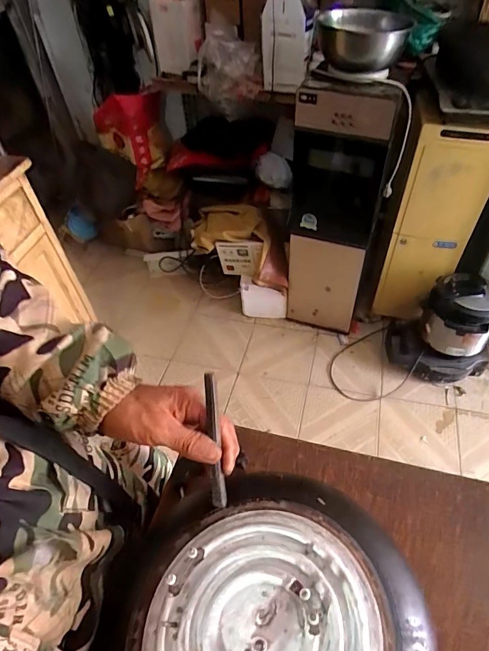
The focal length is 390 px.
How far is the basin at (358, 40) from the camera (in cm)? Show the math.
Edge pixels: (316, 25), (413, 25)
Actual size: about 25.4 cm
Apparent size = 413 - 316 = 97 px
Depth = focal length * actual size / apparent size = 390 * 25.4 / 97 = 102.1 cm
